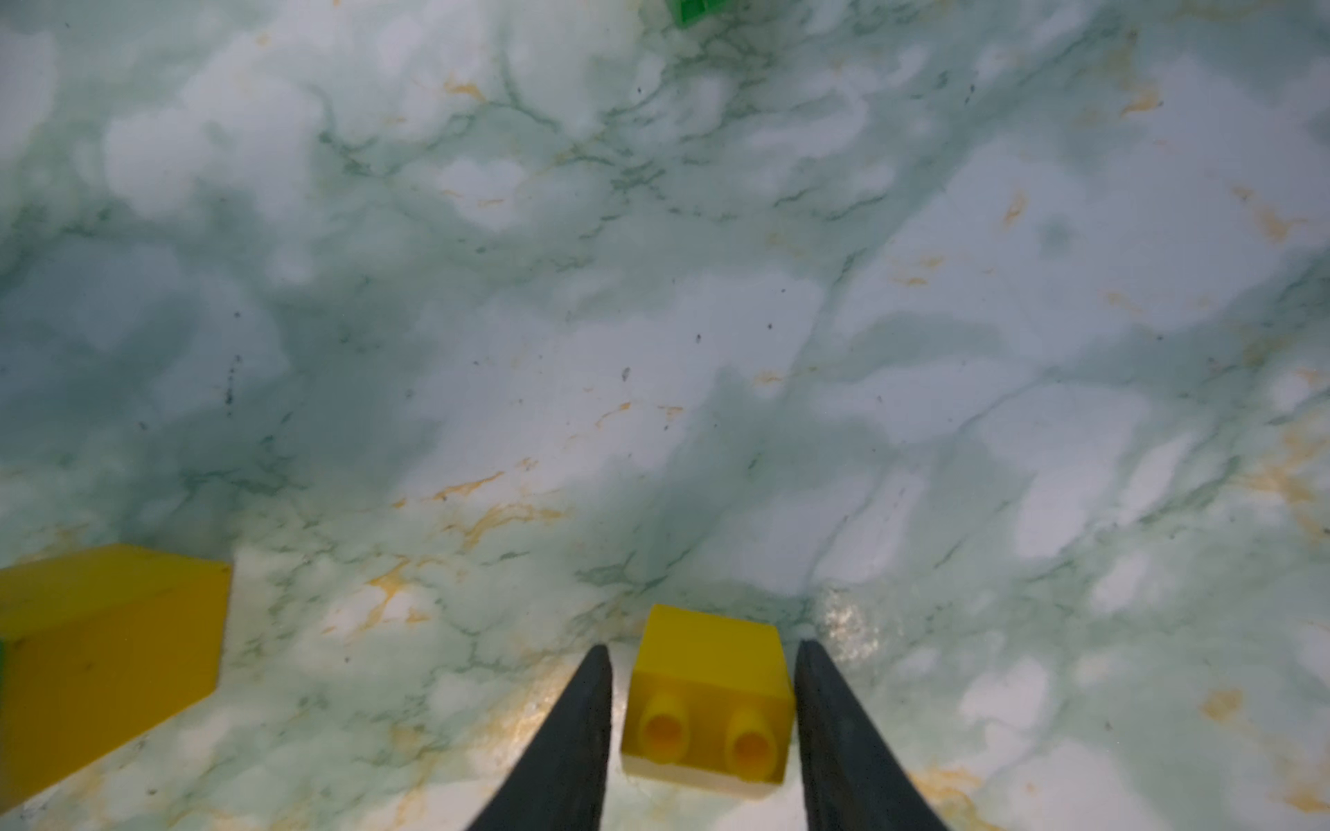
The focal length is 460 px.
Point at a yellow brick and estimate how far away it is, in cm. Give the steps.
Location: (708, 717)
Edges: (631, 686), (793, 712)
Span in pixels = sqrt((793 - 631)^2 + (712 - 686)^2) = 164 px
Physical span: about 3.0 cm
Distance from the camera = focal length * physical span / span in pixels = 460 * 3.0 / 164 = 8.4 cm
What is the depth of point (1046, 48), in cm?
11.3
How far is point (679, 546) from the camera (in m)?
0.12
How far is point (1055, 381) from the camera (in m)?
0.11
